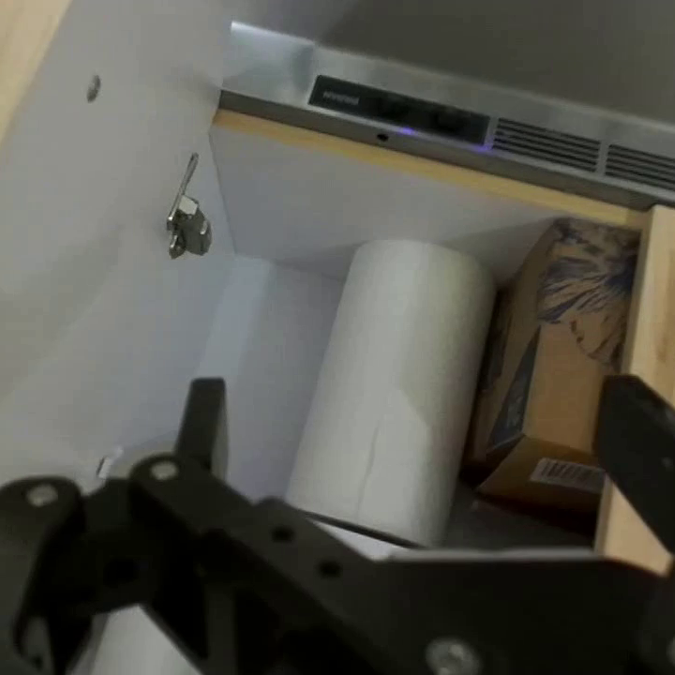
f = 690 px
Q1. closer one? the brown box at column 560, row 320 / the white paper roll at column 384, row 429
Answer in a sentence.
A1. Out of the brown box at column 560, row 320 and the white paper roll at column 384, row 429, closest to the camera is the brown box.

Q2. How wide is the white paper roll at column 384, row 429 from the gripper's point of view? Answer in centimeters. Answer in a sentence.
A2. Side to side, the width of the white paper roll at column 384, row 429 is about 15.2 centimeters.

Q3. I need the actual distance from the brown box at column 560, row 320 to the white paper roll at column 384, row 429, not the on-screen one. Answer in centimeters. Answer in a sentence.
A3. The direct distance between the brown box at column 560, row 320 and the white paper roll at column 384, row 429 works out to 19.0 centimeters.

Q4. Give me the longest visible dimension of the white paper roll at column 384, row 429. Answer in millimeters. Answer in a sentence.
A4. From one end to the other, the white paper roll at column 384, row 429 is roughly 278 millimeters.

